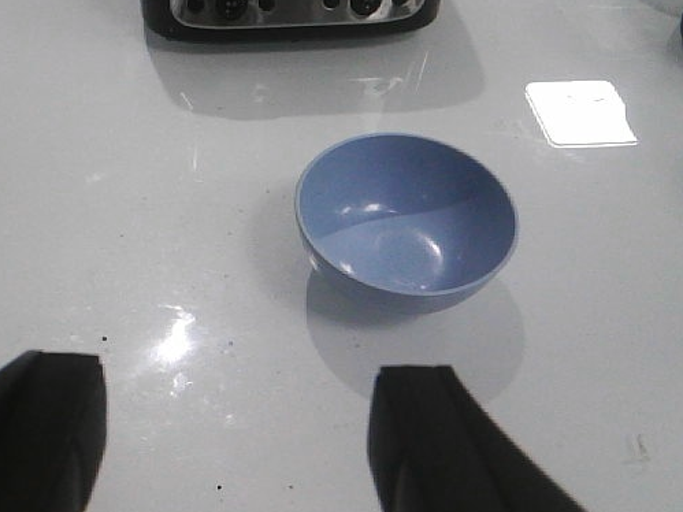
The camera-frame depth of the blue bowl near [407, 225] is 18in.
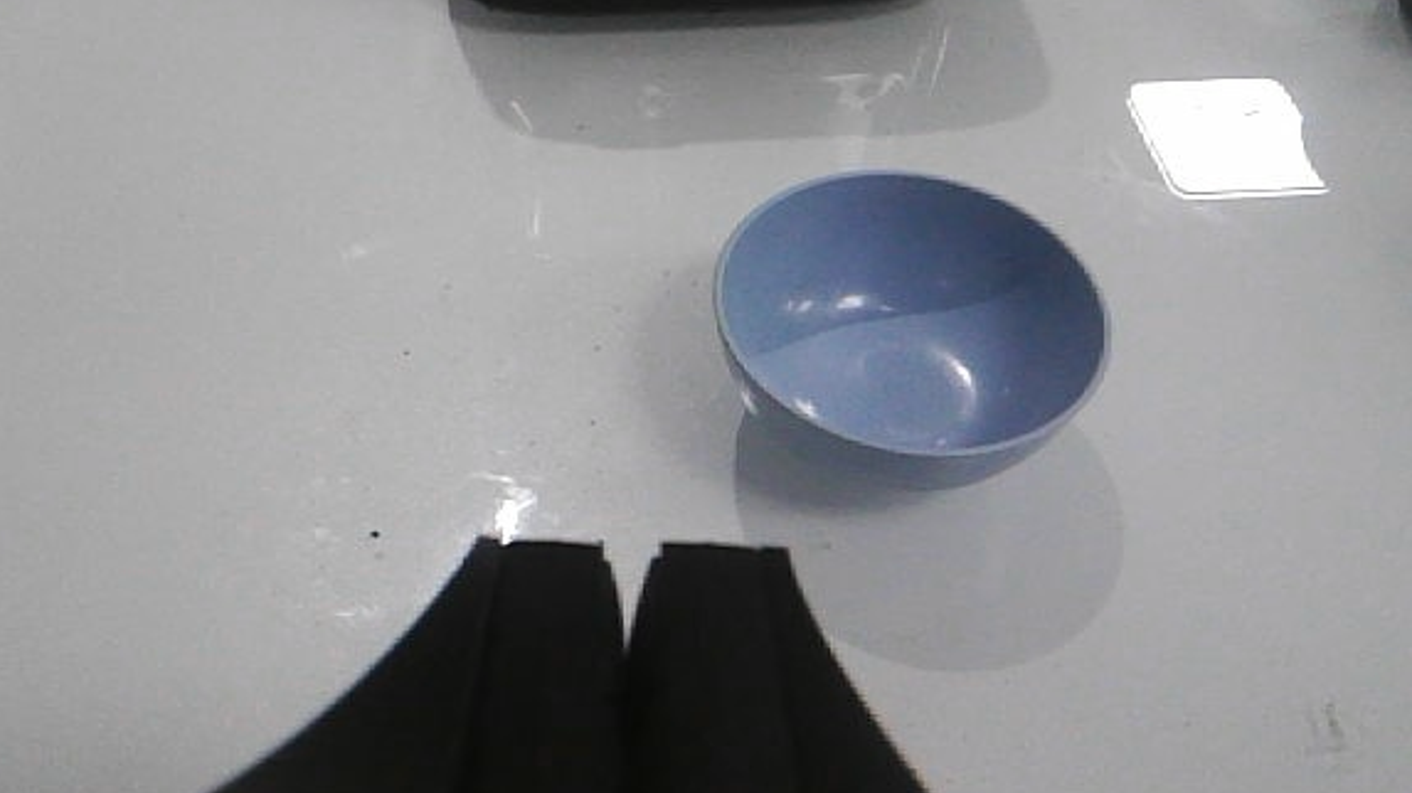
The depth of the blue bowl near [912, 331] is 19in.
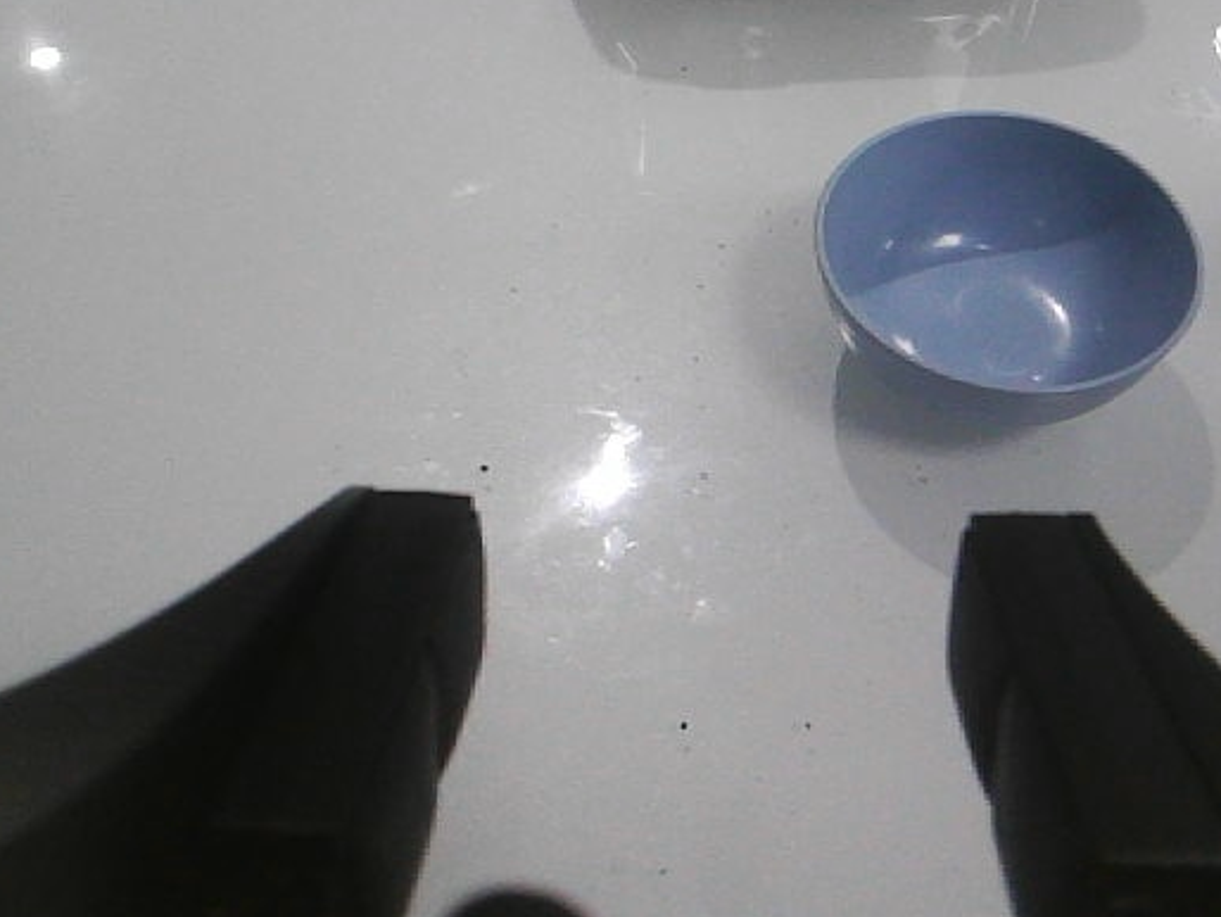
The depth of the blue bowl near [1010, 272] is 18in.
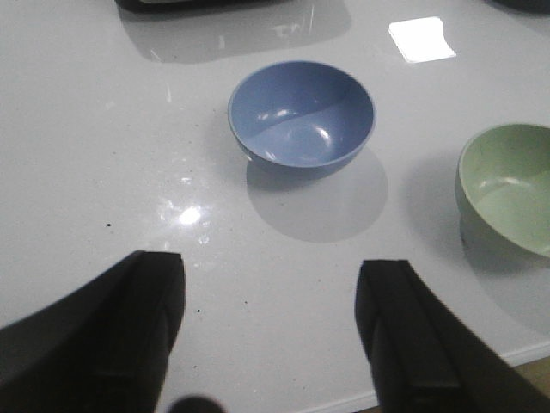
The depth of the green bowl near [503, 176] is 15in.
